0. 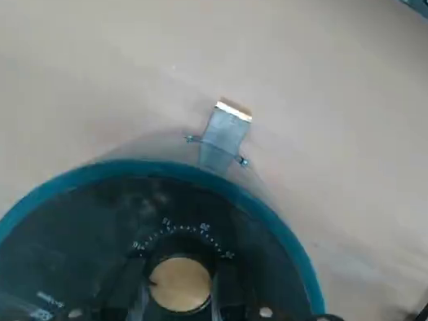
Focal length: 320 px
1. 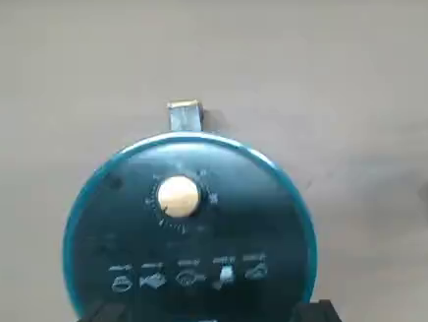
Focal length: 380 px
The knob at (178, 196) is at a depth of 0.288 meters.
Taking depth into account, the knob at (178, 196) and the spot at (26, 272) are 0.421 meters apart.
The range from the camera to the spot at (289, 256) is 0.305 meters.
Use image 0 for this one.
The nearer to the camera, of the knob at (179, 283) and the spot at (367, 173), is the knob at (179, 283).
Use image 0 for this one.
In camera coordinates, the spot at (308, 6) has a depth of 0.404 meters.
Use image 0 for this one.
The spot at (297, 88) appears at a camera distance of 0.415 meters.
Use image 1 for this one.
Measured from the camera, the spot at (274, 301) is 0.305 meters away.
